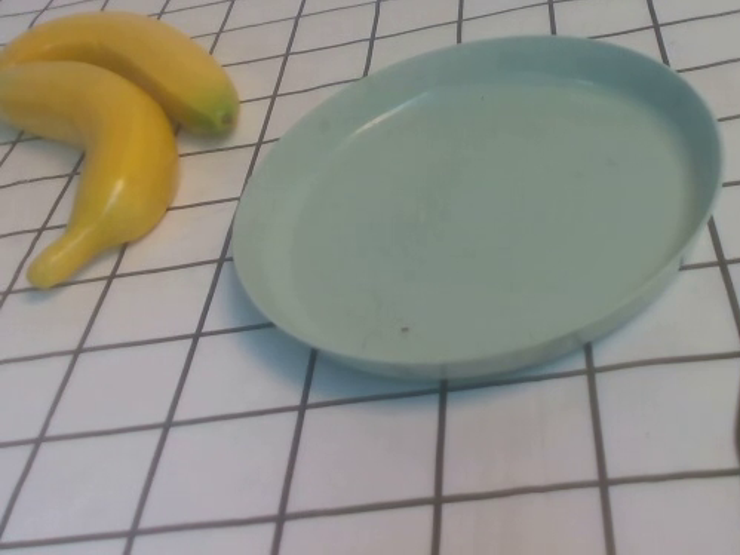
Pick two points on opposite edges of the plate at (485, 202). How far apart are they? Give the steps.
Real size ≈ 18.0 cm
Edge pixels: (240, 277), (719, 140)
Size in pixels = √((719 - 240)² + (277 - 140)²) = 498 px
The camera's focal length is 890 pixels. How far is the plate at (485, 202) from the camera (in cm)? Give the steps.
Distance from the camera = focal length × real size / size in pixels = 890 × 18.0 / 498 = 32.2 cm
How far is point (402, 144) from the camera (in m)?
0.383
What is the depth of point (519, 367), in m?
0.282
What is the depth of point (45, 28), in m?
0.477
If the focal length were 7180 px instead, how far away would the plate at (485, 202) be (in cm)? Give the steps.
Distance from the camera = focal length × real size / size in pixels = 7180 × 18.0 / 498 = 259.5 cm
